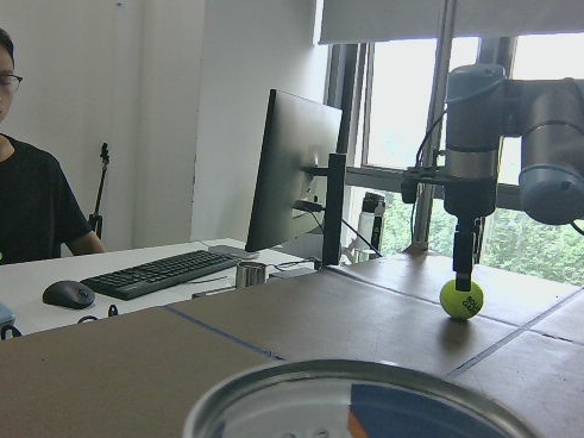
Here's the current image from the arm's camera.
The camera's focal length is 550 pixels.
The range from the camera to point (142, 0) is 2.5 m.
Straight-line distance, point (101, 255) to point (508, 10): 1.9 m.
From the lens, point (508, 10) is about 2.4 m away.
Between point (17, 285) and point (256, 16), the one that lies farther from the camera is point (256, 16).
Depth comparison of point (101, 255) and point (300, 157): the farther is point (101, 255).
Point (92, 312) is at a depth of 1.1 m.
